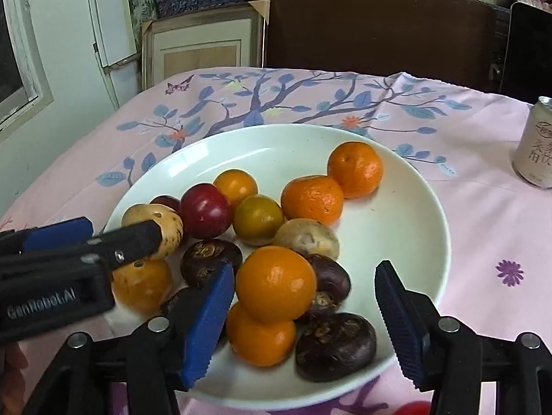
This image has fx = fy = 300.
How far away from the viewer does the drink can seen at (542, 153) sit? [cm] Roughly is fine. 24
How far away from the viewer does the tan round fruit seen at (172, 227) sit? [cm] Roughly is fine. 17
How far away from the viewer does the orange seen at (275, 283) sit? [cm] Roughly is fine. 12
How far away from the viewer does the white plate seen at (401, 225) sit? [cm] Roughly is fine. 22
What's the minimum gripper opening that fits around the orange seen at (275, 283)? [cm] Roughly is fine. 4
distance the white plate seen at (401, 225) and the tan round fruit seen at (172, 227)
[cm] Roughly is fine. 16
